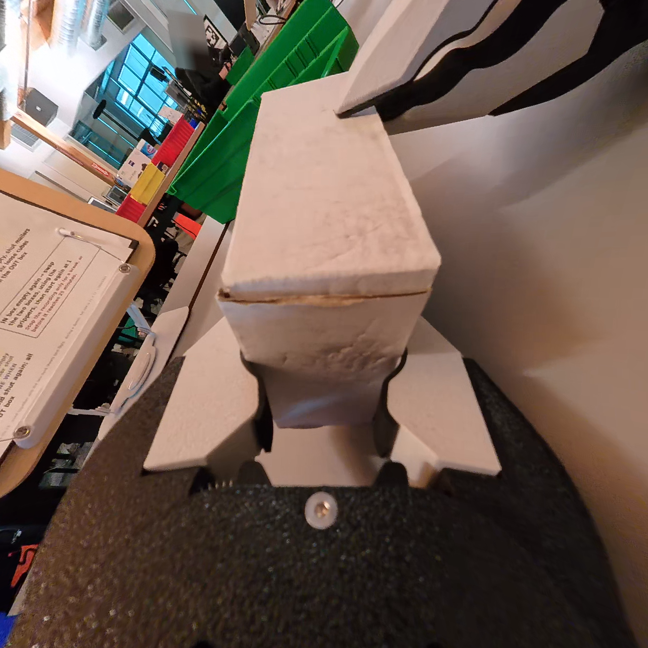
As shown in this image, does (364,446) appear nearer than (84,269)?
Yes

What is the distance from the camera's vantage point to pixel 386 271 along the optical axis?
0.062 m

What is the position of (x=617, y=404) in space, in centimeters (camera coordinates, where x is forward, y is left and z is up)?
(9.3, -10.0, -2.8)

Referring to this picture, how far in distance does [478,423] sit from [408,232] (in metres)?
0.053

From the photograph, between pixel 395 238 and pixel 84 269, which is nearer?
pixel 395 238

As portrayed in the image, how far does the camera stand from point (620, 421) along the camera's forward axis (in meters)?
0.091

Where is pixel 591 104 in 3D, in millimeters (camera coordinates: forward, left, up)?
(146, -143, 118)

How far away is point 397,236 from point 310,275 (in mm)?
25

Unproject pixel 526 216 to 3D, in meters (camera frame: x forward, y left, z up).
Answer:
(0.143, -0.106, 0.056)

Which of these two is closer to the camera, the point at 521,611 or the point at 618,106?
the point at 521,611

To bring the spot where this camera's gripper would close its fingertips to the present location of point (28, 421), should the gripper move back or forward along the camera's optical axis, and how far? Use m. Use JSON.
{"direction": "forward", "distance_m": 0.104}

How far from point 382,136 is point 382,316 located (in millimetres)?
70

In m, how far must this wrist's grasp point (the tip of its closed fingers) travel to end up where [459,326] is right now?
0.073

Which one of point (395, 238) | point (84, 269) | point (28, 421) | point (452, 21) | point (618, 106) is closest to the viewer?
point (395, 238)

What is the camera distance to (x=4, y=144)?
4.863 metres

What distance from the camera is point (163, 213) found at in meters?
1.697

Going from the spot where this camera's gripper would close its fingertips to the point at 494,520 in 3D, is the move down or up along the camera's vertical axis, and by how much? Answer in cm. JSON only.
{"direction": "down", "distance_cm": 5.2}

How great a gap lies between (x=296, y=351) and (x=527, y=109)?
0.219 meters

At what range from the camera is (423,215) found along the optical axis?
0.628 ft

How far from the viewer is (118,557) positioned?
1.79 inches

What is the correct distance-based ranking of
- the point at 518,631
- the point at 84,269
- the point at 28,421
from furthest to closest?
the point at 84,269 → the point at 28,421 → the point at 518,631

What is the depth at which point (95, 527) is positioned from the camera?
0.051m

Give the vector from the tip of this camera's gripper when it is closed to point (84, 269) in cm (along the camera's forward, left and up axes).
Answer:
(17.4, 28.8, 5.1)

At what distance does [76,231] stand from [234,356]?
393mm

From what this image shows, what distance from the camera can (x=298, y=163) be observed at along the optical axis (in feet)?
0.297

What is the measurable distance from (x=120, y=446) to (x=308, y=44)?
20.67 inches

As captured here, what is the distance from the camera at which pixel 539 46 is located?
0.102 m
